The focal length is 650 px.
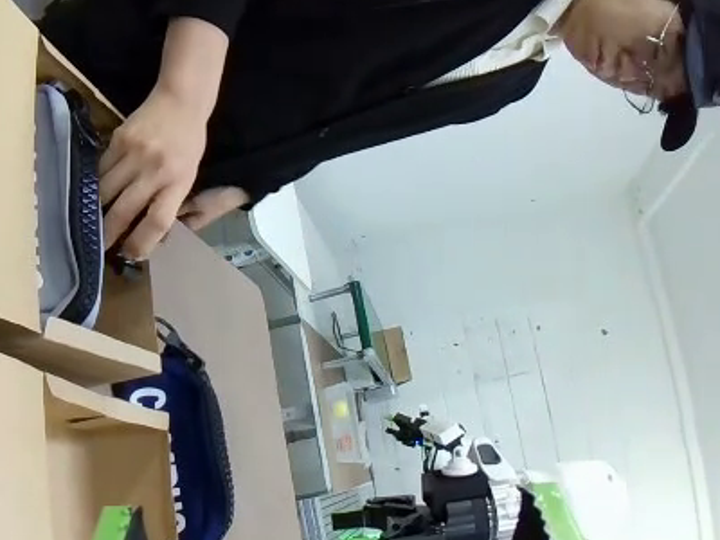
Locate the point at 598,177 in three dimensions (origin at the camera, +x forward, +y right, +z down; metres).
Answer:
(3.470, 1.330, -0.534)

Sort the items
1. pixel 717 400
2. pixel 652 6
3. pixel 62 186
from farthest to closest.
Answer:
pixel 717 400 → pixel 652 6 → pixel 62 186

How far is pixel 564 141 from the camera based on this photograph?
3.160 metres

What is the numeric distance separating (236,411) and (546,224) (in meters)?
3.004

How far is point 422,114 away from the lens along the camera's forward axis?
77.9cm

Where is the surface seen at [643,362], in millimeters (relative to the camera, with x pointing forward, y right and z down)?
(3338, 1565, 473)

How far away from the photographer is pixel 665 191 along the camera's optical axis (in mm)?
3292

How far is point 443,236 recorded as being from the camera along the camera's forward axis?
3.685 meters

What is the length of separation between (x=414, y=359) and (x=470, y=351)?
0.302m

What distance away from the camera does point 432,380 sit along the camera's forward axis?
340.6 cm

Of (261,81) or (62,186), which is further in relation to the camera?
(261,81)

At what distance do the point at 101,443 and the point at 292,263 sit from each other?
126.5 centimetres

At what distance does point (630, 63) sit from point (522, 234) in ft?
9.972

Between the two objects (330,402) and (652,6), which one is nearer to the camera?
(652,6)

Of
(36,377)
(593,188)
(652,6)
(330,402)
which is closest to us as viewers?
(36,377)

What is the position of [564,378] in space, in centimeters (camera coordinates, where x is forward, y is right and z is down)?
(334.6, 109.9, 56.0)

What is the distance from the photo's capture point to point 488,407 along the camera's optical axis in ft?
10.910

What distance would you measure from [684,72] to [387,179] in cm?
263.9

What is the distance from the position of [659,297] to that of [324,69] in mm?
3271

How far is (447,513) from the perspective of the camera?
646 millimetres

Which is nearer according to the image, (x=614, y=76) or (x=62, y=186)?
(x=62, y=186)

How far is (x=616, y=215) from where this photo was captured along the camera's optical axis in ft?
11.991

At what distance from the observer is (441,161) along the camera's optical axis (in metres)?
3.184
